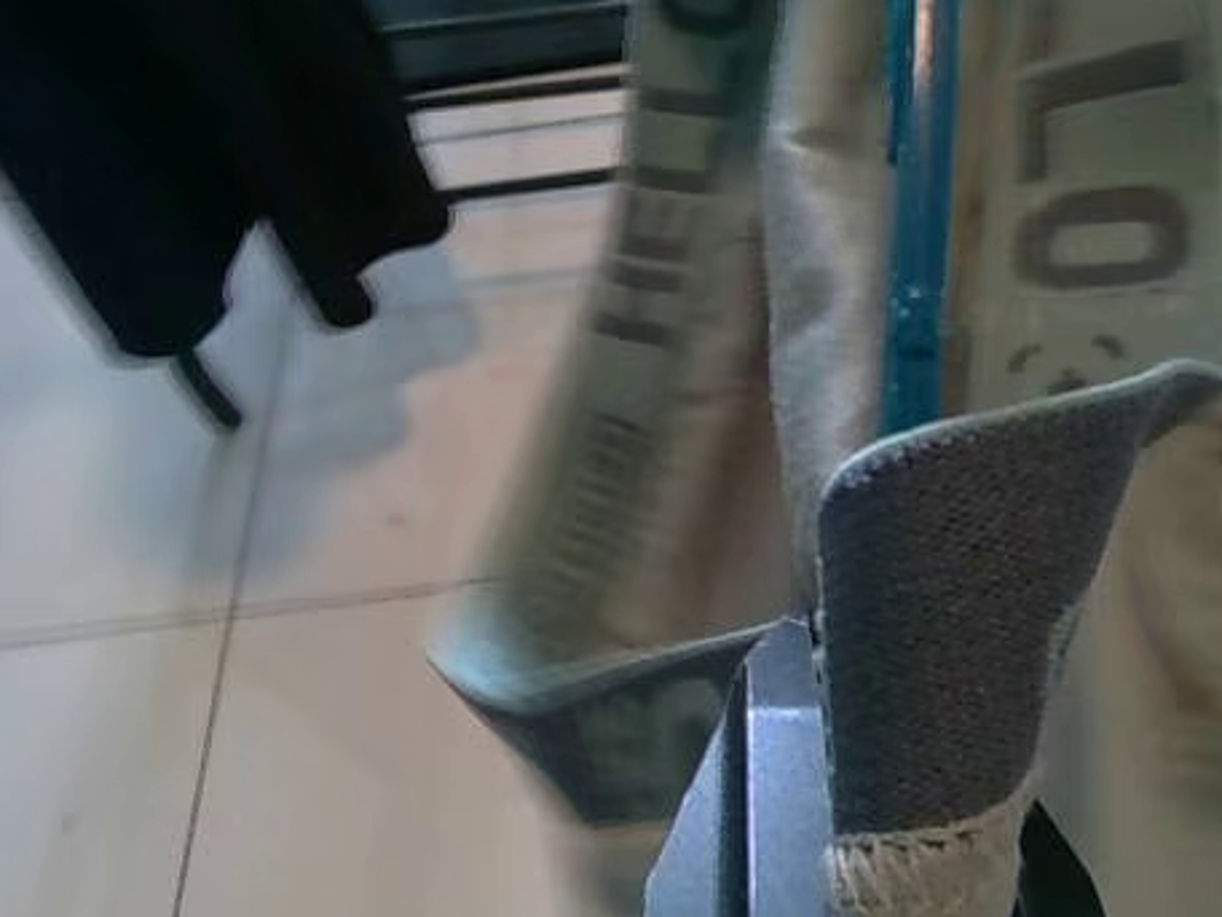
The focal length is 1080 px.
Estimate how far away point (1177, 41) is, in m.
0.11
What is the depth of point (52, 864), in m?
0.82
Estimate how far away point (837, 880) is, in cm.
6.3
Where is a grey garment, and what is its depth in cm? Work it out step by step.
Position in the image: (966, 532)
Opposite edges: (833, 817), (1040, 402)
Size in the image = √((1040 - 833)² + (817 - 402)²) = 464 px
Real size ≈ 2.7 cm
Depth = focal length · real size / size in the image = 1080 · 2.7 / 464 = 6.3 cm
